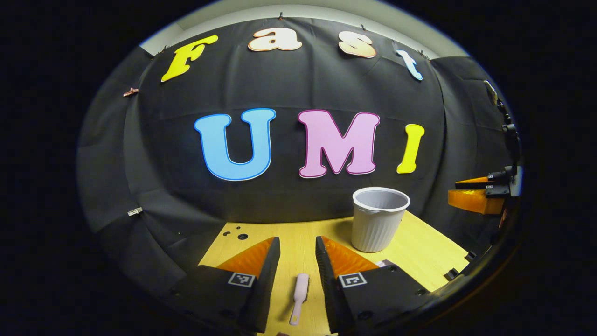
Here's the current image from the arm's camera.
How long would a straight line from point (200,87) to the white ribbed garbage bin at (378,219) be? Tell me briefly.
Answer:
Around 884 mm.
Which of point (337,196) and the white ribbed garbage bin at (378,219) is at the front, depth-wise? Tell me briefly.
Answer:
The white ribbed garbage bin at (378,219), I think.
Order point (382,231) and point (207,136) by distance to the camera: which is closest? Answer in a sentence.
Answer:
Point (382,231) is closest.
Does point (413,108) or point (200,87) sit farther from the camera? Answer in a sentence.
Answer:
The more distant is point (413,108).
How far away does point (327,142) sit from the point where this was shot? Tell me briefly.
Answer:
Roughly 581 mm from the viewpoint.
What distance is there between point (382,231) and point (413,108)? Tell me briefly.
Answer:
Roughly 727 mm in a straight line.
